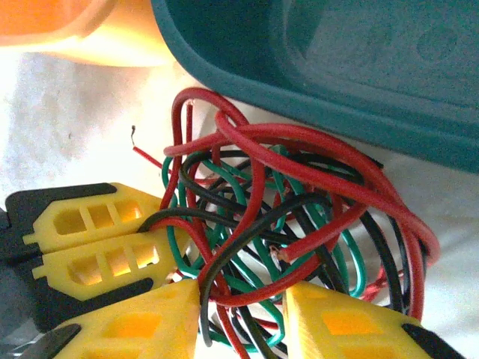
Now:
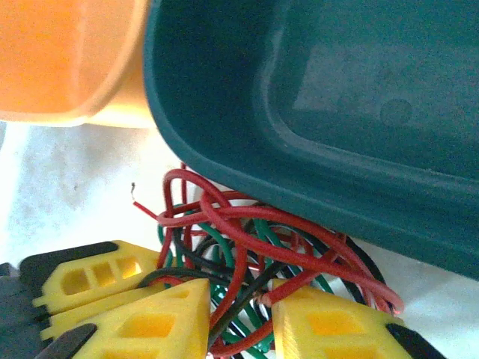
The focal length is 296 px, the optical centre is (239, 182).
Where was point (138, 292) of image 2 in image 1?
[137, 237]
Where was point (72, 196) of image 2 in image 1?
[67, 144]
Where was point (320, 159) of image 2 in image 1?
[344, 99]
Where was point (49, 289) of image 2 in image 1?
[40, 226]
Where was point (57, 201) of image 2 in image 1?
[50, 150]
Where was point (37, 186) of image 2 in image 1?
[28, 134]
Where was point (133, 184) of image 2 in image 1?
[133, 127]
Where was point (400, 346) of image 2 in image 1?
on the gripper
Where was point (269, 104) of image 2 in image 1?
[288, 37]
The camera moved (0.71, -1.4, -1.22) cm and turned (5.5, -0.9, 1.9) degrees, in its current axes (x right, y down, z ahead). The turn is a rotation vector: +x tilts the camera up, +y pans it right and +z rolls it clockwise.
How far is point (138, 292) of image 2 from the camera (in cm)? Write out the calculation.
In image 1: (137, 237)
Lens distortion: small
Without the rotation = (137, 237) rotated by (-5.5, 0.9, -1.9) degrees = (142, 270)
Shift in y = 270 - 292 = -22 px
Pixels from centre = 270 - 182 = 88 px
Depth = (focal length × move down - pixels from centre × move ahead) / shift = (296 × (-1.4) - 88 × (-1.22)) / (-22) = (-414.4 - (-107.36)) / (-22) = -307.04 / (-22) = 14.0 cm
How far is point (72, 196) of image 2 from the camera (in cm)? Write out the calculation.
In image 1: (67, 144)
Lens distortion: small
Without the rotation = (67, 144) rotated by (-5.5, 0.9, -1.9) degrees = (74, 178)
Shift in y = 178 - 196 = -18 px
Pixels from centre = 178 - 182 = -4 px
Depth = (focal length × move down - pixels from centre × move ahead) / shift = (296 × (-1.4) - (-4) × (-1.22)) / (-18) = (-414.4 - 4.88) / (-18) = -419.28 / (-18) = 23.3 cm
